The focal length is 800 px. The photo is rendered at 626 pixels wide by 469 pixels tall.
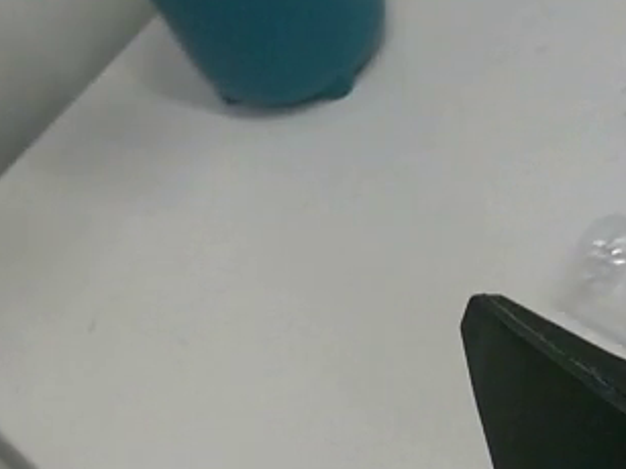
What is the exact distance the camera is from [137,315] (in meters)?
0.675

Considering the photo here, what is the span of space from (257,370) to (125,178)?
27.7 centimetres

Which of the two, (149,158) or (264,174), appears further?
(149,158)

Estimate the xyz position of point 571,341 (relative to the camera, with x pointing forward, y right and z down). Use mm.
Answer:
(120, 37, 15)

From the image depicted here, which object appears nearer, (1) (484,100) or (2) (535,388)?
(2) (535,388)

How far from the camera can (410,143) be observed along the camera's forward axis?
0.697 metres

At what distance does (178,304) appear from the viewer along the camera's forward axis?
66.8 cm

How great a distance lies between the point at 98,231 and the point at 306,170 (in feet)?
0.683

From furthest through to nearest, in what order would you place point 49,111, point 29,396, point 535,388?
point 49,111 > point 29,396 > point 535,388

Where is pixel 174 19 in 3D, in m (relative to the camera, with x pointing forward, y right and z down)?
(0.687, -0.122, -0.189)

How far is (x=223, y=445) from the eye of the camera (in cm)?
57.9

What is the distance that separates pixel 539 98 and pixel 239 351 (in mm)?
324

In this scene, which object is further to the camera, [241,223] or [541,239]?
[241,223]

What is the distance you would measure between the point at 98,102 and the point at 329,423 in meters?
0.485

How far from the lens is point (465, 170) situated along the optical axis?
0.663 meters

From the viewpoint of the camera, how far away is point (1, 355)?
69.5 cm

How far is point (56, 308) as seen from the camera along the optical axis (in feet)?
2.326

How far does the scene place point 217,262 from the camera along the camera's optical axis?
0.683 m

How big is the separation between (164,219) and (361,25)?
0.252 metres

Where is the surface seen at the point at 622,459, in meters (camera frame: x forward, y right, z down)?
(0.094, 0.034, 0.025)

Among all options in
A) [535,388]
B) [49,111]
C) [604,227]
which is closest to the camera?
[535,388]

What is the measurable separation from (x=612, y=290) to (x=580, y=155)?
12.3cm

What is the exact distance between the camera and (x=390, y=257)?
63.3cm
